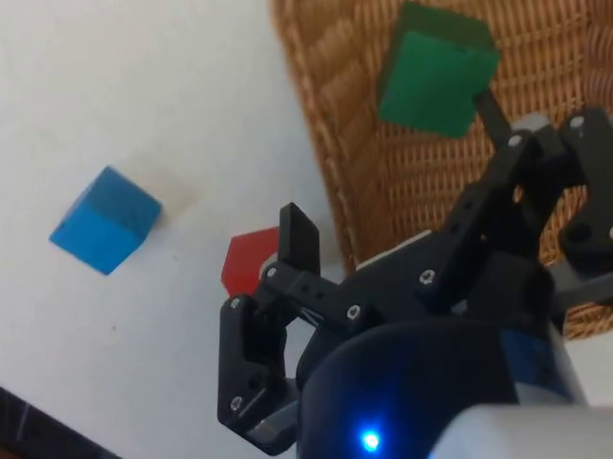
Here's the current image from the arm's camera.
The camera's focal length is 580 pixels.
<question>Who's closer to the camera, point column 170, row 253 or point column 512, row 88? Tell me briefly.</question>
<answer>Point column 512, row 88, I think.</answer>
<question>Who's closer to the camera, point column 317, row 79 or point column 13, row 370? Tell me briefly.</question>
<answer>Point column 317, row 79, I think.</answer>
<question>Who's closer to the camera, point column 130, row 262 or point column 357, row 40? Tell me briefly.</question>
<answer>Point column 357, row 40, I think.</answer>
<question>Distance, point column 170, row 253 to point column 345, row 168 (mm)? Tell me briefly.</question>
<answer>196 mm</answer>
<question>Please determine how far apart point column 512, row 88 and point column 317, row 79 are. Report lengths in mm. Tell me briefly.</question>
<answer>Around 124 mm, point to point.</answer>
